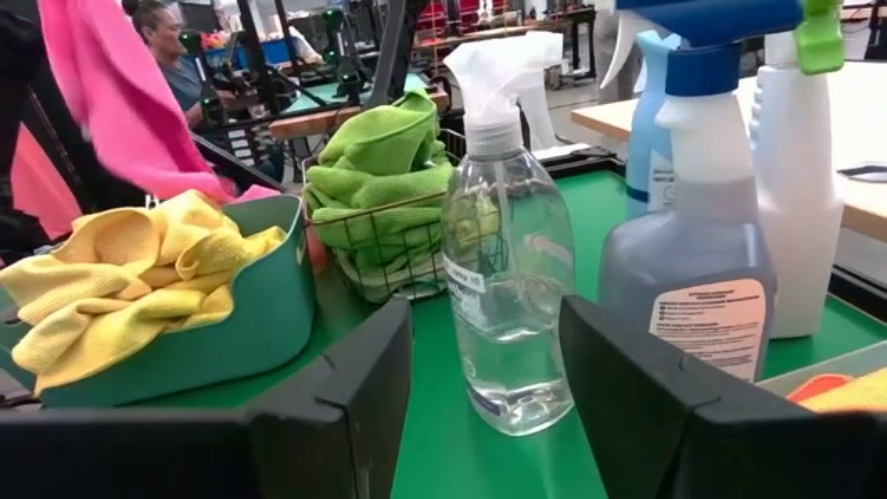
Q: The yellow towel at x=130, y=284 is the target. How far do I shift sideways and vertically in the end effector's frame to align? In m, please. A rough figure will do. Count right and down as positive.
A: (-0.27, 0.10)
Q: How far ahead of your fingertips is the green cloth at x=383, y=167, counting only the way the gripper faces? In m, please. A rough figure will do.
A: 0.34
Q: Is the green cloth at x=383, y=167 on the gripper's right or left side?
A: left
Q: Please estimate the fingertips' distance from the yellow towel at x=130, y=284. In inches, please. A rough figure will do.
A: 15
